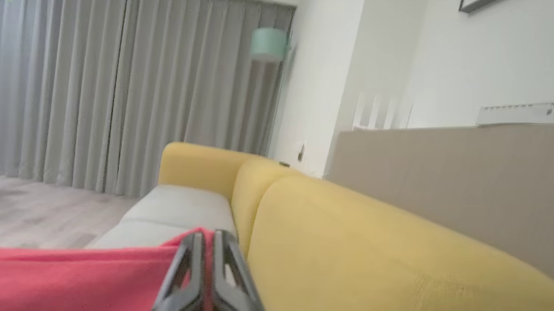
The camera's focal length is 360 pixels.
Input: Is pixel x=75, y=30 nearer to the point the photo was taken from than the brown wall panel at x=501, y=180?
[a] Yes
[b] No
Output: b
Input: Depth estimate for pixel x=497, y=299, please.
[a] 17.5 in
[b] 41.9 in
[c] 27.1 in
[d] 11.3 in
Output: a
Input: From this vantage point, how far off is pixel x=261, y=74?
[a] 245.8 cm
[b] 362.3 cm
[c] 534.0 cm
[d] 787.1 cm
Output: b
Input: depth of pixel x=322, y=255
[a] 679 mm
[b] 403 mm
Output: a
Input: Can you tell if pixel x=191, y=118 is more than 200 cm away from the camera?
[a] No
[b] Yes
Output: b
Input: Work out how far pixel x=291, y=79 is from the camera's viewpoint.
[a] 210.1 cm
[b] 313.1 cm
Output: b
